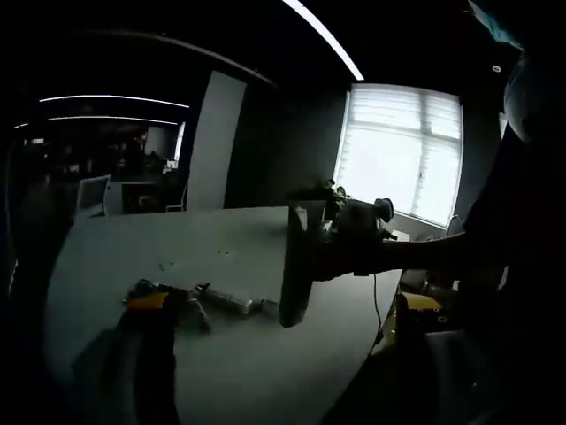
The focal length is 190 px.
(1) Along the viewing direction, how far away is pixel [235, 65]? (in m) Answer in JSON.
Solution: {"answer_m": 2.206}
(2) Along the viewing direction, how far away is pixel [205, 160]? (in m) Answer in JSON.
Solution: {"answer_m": 2.705}
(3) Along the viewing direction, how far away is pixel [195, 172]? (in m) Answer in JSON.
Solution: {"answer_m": 2.629}
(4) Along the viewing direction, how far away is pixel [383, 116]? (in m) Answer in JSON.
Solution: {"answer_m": 2.135}
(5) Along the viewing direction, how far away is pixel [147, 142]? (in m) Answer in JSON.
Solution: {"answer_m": 2.664}
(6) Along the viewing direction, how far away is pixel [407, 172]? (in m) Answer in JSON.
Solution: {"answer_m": 2.033}
